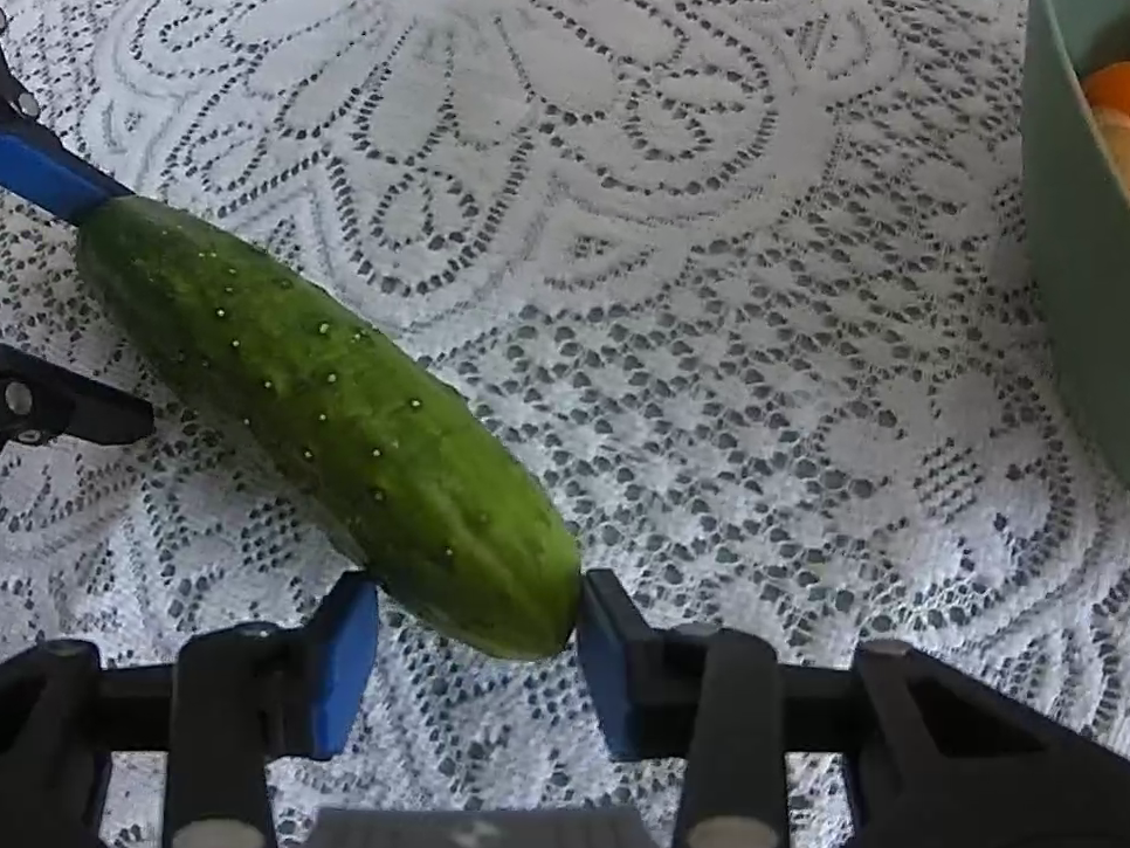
For a 6 cm opening, is the green cucumber narrow enough? -> Yes
camera to the green cucumber distance pls
Give it in cm. -> 13.2
